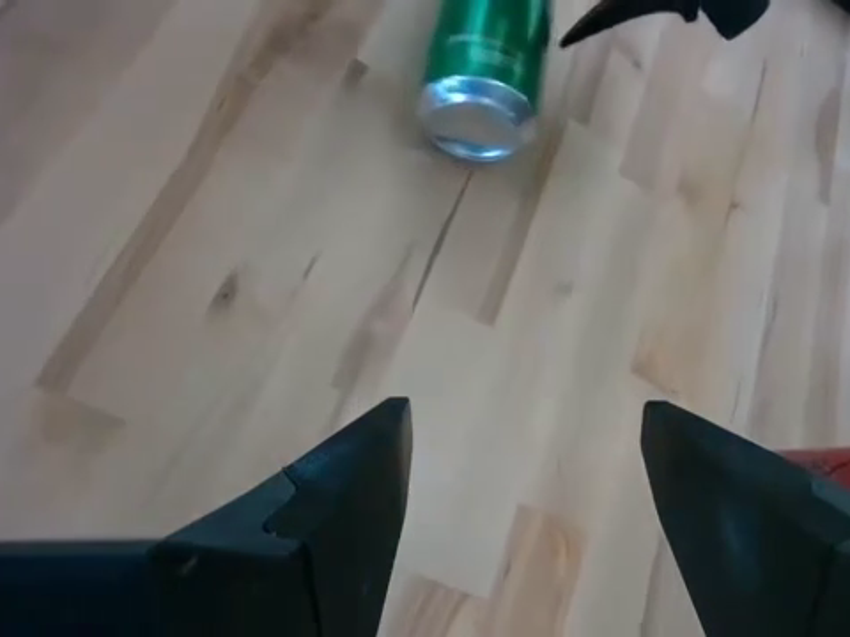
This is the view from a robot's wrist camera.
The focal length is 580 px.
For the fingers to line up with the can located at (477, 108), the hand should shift 0.010 m to the left.
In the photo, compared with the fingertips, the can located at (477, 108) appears higher.
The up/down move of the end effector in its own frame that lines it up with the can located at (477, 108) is 0.059 m up.
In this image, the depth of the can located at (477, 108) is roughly 0.296 m.
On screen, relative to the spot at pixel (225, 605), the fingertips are higher.
